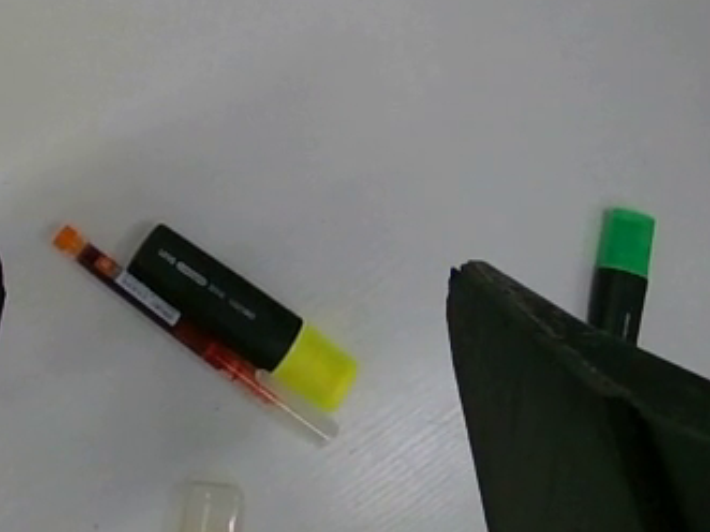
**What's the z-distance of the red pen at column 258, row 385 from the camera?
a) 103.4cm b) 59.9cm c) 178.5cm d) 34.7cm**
d

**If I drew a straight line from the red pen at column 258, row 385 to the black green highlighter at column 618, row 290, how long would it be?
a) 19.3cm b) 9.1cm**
a

